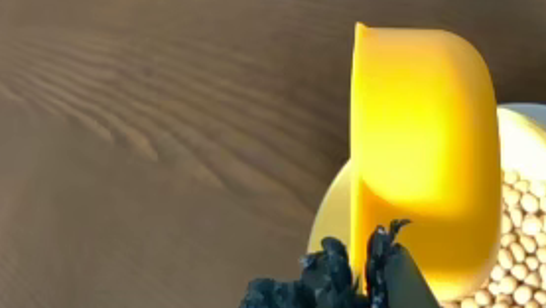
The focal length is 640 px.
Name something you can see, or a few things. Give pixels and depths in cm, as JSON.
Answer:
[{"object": "yellow scoop", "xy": [421, 156], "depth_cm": 11.8}]

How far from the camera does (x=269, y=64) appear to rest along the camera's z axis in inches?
17.37

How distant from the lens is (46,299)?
0.501 meters

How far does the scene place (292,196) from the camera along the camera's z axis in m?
0.388

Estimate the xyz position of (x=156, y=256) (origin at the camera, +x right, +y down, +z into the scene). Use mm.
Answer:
(-75, 65, 444)

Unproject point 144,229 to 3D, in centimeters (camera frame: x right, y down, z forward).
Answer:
(-8.6, 5.0, 45.9)

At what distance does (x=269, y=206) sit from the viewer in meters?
0.398

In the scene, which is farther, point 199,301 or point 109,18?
point 109,18

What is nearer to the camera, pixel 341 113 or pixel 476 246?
pixel 476 246

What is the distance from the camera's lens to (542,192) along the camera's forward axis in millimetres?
249

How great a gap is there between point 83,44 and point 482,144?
21.04 inches

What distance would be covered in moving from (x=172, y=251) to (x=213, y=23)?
17.5cm

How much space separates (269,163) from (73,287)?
0.180 meters

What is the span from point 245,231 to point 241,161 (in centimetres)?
4.9

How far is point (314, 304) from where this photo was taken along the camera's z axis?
0.084m

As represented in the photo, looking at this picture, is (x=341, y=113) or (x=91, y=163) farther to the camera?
(x=91, y=163)

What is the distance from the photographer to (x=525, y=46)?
324 millimetres

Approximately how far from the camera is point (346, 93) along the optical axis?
398 millimetres
